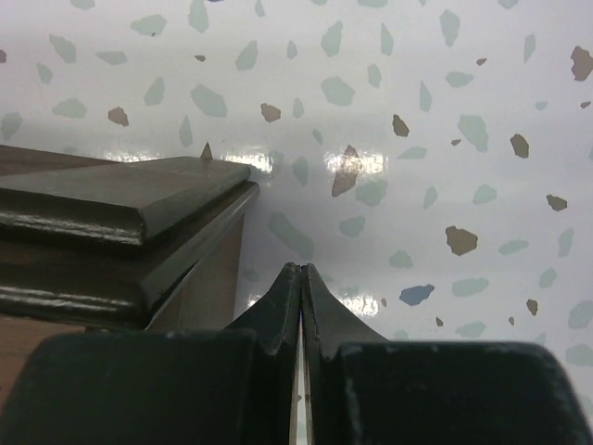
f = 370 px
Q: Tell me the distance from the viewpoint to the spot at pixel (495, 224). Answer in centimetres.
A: 20.0 centimetres
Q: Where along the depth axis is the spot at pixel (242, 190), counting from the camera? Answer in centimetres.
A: 16.7 centimetres
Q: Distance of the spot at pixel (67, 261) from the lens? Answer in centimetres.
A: 6.6 centimetres
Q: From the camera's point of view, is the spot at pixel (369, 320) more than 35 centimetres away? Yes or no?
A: no
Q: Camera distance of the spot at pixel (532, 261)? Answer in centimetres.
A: 20.4 centimetres
